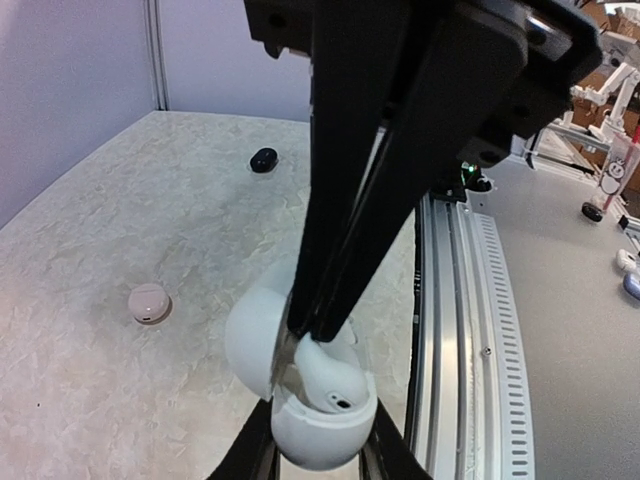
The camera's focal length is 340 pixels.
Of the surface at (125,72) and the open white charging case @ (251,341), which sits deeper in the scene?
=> The surface at (125,72).
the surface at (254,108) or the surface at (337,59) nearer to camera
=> The surface at (337,59).
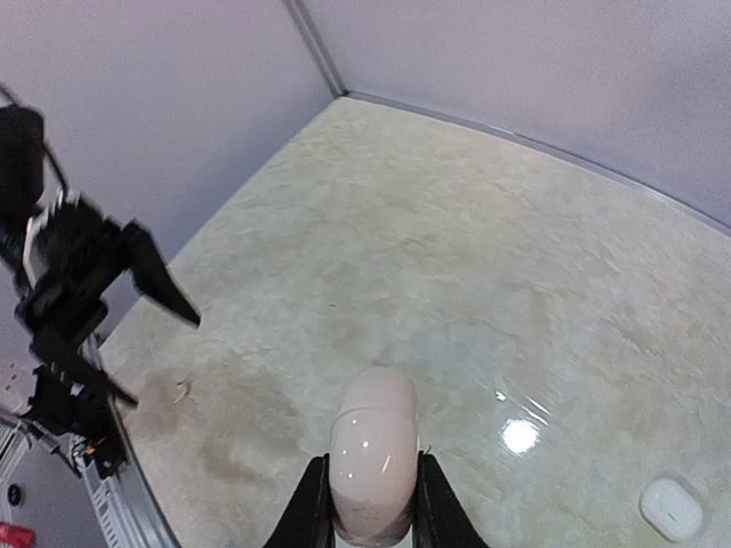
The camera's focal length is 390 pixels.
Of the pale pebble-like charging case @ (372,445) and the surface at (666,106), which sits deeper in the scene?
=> The surface at (666,106).
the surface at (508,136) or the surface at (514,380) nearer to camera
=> The surface at (514,380).
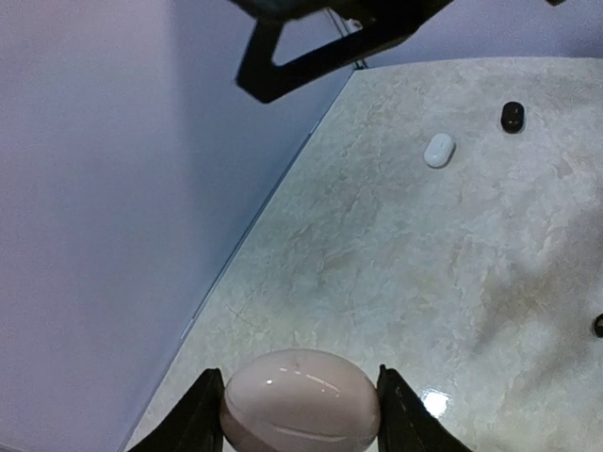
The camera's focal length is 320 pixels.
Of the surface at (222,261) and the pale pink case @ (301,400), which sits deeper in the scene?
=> The surface at (222,261).
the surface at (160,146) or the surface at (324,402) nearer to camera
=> The surface at (324,402).
